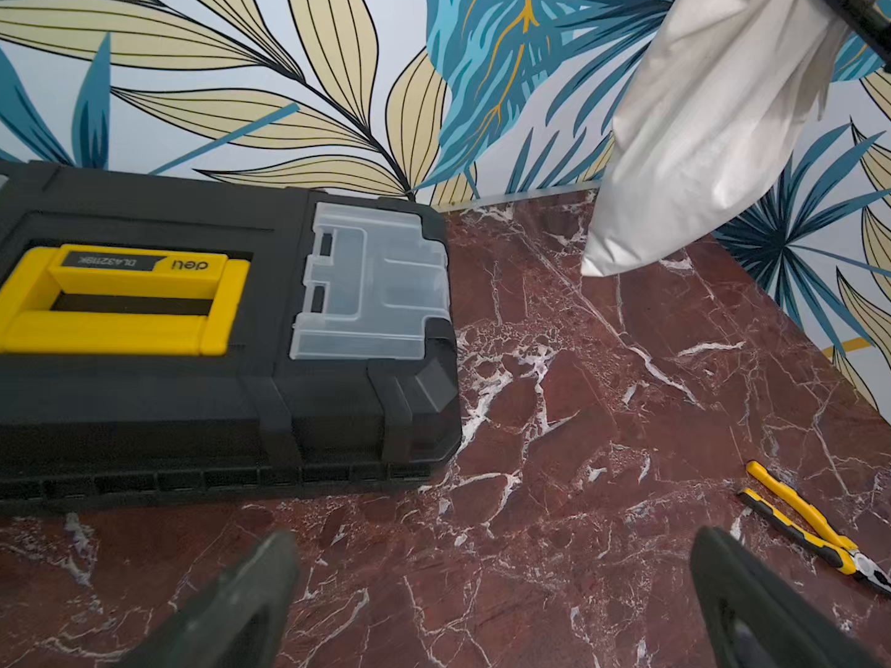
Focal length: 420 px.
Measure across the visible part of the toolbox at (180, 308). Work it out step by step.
Physical size ≈ 21.0 cm
Endpoints: (180, 179), (180, 501)
Size in pixels = 501 − 179 = 322 px
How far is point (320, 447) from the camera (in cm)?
27.0
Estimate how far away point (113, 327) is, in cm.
23.6
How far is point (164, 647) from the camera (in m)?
0.06
